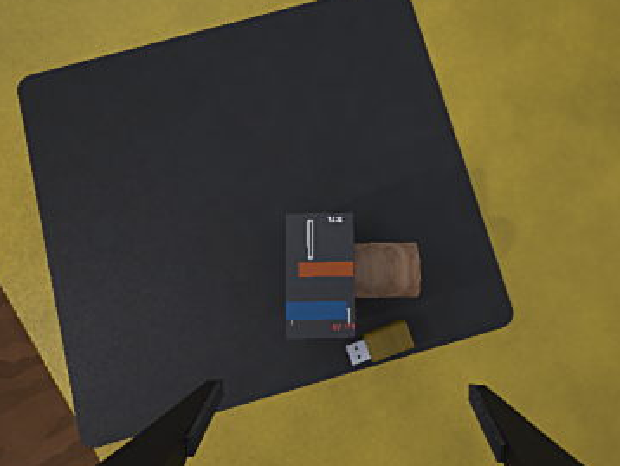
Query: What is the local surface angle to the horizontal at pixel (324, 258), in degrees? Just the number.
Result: 0
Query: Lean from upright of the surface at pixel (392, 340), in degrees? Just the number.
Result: 90
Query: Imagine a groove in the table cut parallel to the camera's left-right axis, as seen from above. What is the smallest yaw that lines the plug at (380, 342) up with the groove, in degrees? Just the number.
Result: 20
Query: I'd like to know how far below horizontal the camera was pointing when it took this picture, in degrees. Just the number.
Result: 84
